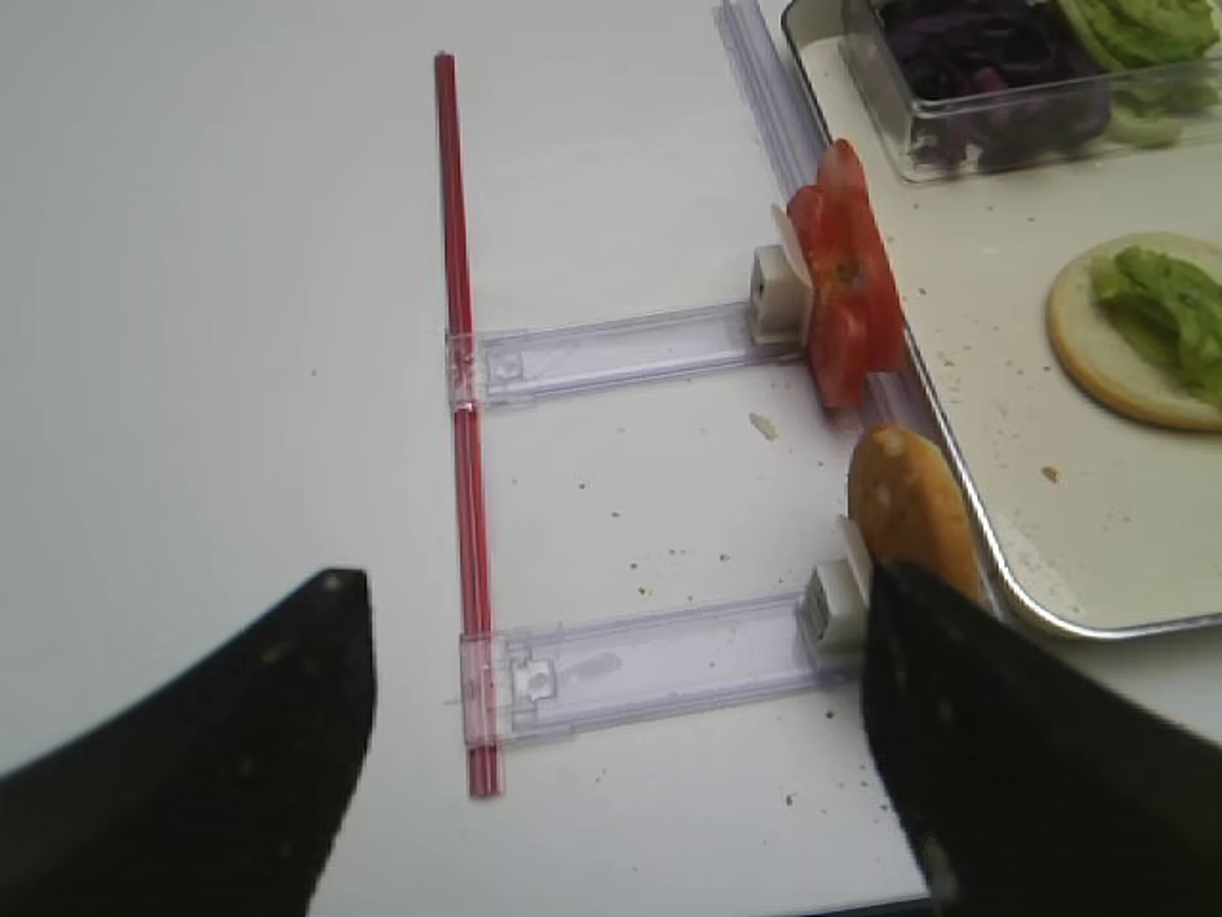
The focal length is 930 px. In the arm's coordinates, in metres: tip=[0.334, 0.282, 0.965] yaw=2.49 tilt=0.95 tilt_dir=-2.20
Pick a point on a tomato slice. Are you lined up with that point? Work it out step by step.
Tomato slice: pixel (837, 342)
Going straight down, the gripper lands at: (635, 867)
Offset right in the picture: about 0.080 m
Offset up in the picture: about 0.170 m
Picture right, in the arm's axes = (cos(yaw), sin(yaw)) = (cos(2.49), sin(2.49)) = (-0.795, 0.606)
Picture up, in the arm's axes = (-sin(yaw), cos(yaw)) = (-0.606, -0.795)
Move = offset right * picture right + offset up * picture up = 0.080 * (-0.795, 0.606) + 0.170 * (-0.606, -0.795) = (-0.167, -0.087) m
New position = tip + move = (0.334, 0.282) + (-0.167, -0.087) = (0.167, 0.195) m
Distance to move = sqrt((-0.167)^2 + (-0.087)^2) = 0.188 m
Lined up (within 0.02 m)? 0.188 >= 0.02, so no
